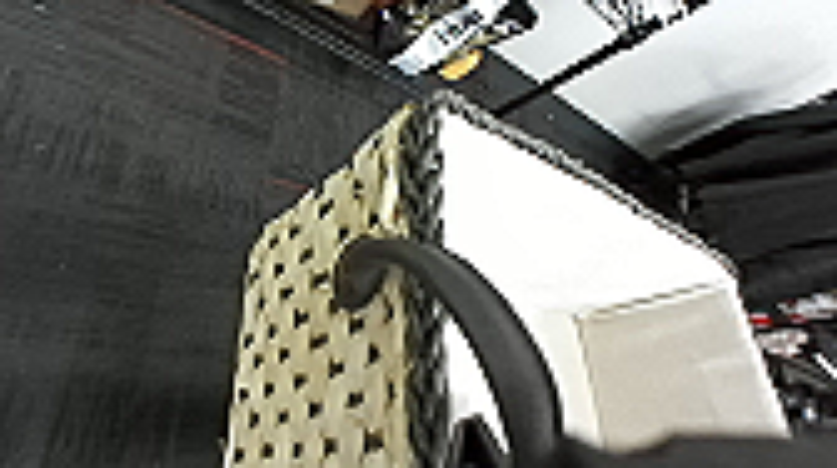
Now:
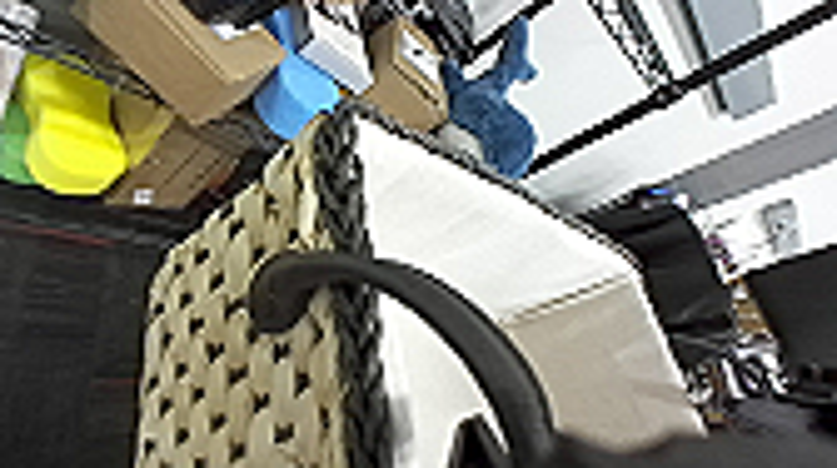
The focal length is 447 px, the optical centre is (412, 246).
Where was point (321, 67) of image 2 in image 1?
out of view
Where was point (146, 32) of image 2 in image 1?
out of view
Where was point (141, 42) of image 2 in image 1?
out of view
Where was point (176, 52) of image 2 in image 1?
out of view
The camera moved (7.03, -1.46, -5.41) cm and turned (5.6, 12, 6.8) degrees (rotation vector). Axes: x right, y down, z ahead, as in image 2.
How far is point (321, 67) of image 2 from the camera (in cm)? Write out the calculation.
In image 1: out of view, so can't triangulate
Depth by eye ≈ 66.4 cm
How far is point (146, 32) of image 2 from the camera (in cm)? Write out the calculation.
In image 1: out of view, so can't triangulate
Depth by eye ≈ 47.9 cm
